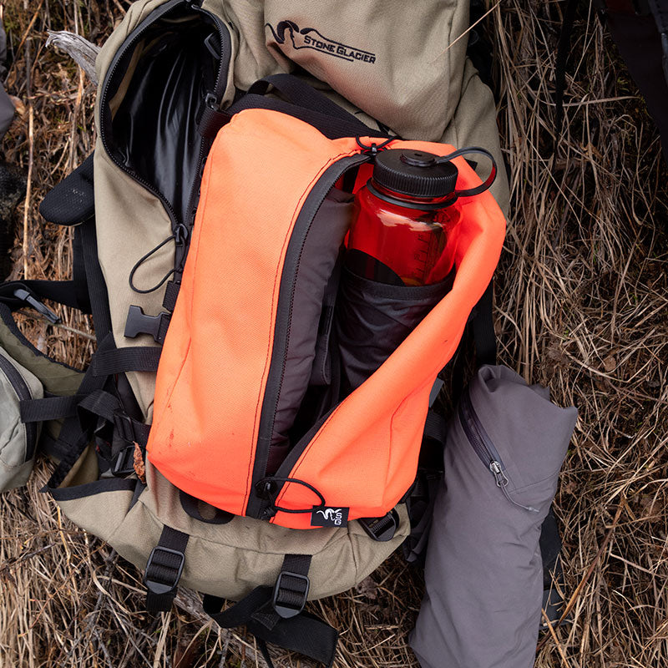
> Find out if the black cord pull loop seen at (274, 493) is farther than 1500 millimetres from the camera
Reply YES or NO.
NO
> How far away from the viewer does the red water bottle sit?
702 millimetres
> What is the depth value of the drawstring cord seen at (179, 241)?
822 millimetres
> Estimate, in the real 3D scene, the distance from the orange access bag seen at (287, 330) to the black bottle cap seen at (414, 173).
164 millimetres
